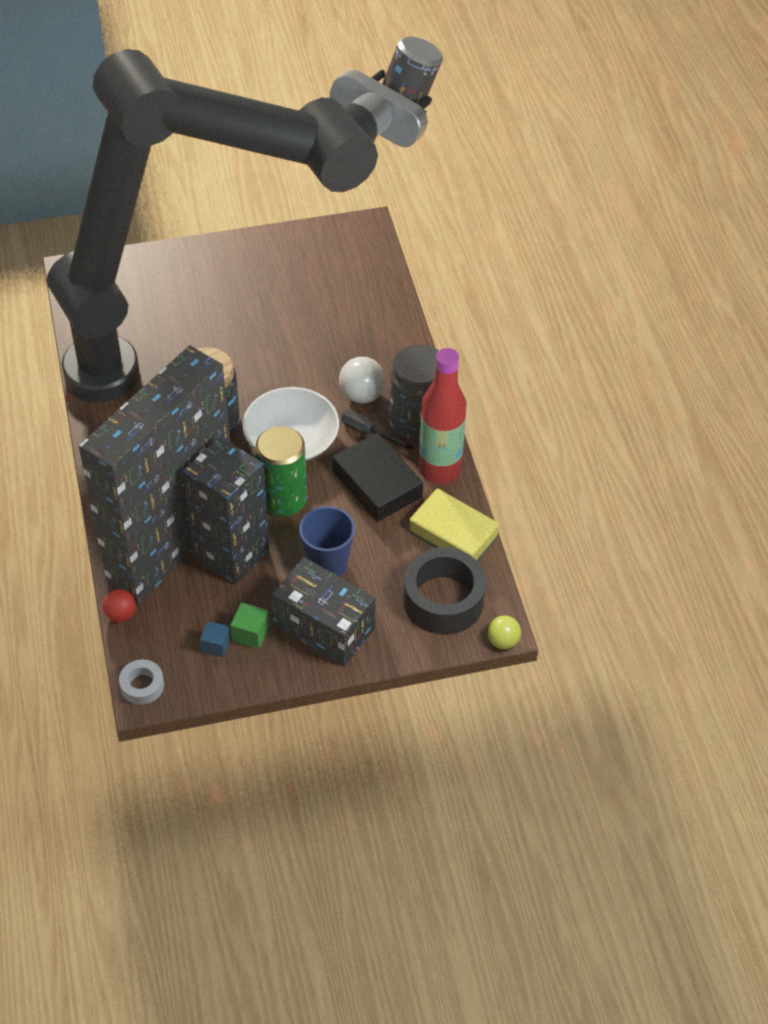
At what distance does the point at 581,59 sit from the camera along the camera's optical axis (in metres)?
3.844

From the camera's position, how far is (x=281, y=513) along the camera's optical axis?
7.414ft

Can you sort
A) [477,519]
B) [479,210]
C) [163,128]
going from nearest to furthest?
[163,128] < [477,519] < [479,210]

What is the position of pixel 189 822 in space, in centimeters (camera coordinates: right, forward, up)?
(-31.3, 266.6, -50.0)

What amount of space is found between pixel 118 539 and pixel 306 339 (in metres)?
0.536

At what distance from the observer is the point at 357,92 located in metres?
2.219

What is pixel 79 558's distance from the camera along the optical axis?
297.3 centimetres

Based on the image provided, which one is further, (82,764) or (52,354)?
(52,354)

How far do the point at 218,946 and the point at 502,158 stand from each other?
1883 mm

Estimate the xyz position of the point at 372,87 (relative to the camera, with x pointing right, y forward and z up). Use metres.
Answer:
(-0.015, 2.212, 0.568)

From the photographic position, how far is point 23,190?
11.221ft

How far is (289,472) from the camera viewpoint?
219.1 cm

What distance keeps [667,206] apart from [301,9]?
1046 millimetres

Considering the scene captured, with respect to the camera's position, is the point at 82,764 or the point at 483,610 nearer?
the point at 483,610

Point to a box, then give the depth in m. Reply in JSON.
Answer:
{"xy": [227, 509], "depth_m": 2.067}

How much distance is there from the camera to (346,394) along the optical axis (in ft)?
7.761

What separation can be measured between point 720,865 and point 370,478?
90.2 centimetres

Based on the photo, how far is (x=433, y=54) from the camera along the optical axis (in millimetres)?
2267
